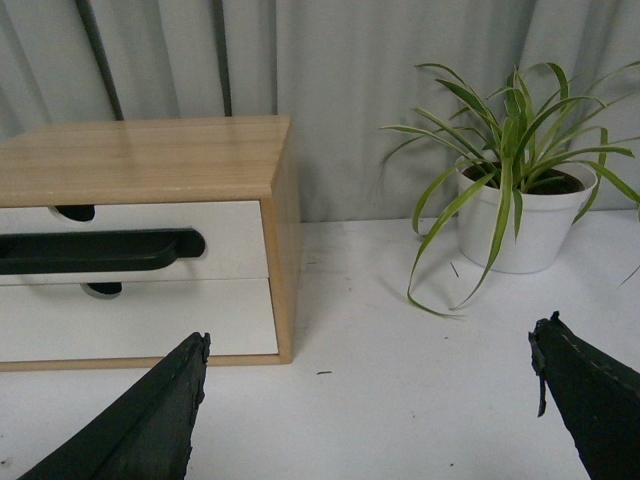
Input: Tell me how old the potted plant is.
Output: I can't tell the plant's age from a photo.
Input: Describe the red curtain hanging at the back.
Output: The curtain is grey, not red.
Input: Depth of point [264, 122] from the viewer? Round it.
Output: Relative to the camera, point [264, 122] sits at a depth of 51 cm.
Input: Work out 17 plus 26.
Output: 43.
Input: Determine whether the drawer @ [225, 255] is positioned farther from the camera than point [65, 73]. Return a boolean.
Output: false
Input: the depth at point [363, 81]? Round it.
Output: The estimated depth of point [363, 81] from the camera is 57 cm.
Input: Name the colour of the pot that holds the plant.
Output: White.
